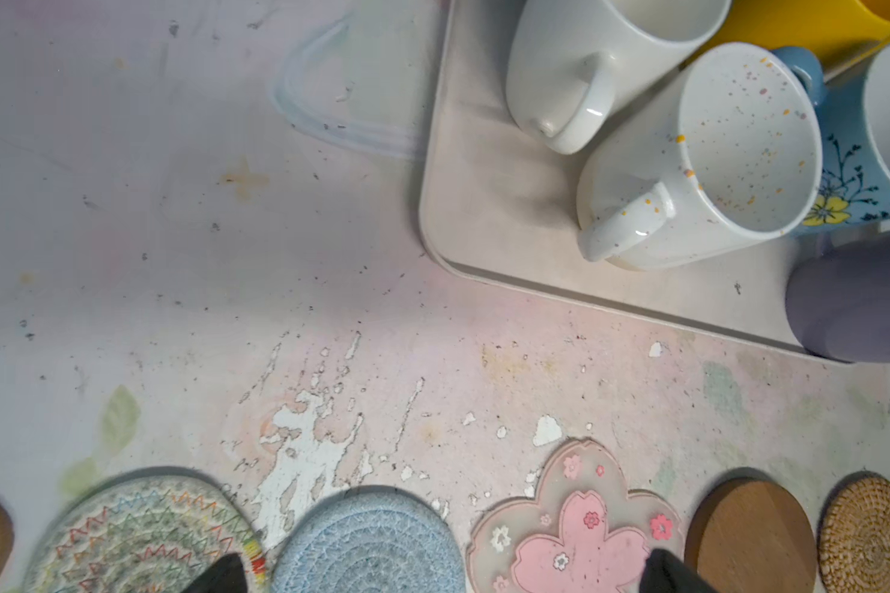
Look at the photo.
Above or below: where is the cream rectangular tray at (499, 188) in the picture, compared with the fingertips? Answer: Above.
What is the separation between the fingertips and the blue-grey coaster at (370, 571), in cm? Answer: 15.8 cm.
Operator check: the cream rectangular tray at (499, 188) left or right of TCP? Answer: Right.
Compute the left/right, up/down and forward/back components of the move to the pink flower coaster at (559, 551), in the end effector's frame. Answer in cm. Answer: 7.7 cm to the right, 14.9 cm down, 11.3 cm forward.
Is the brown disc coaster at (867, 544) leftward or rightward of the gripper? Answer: Right.
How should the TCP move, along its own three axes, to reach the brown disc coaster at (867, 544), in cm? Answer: 34.6 cm to the right, 20.2 cm down, 15.5 cm forward.
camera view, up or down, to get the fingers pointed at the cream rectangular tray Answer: Up.
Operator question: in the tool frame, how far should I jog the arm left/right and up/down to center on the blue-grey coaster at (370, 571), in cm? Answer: 3.9 cm to the left, 12.6 cm down.
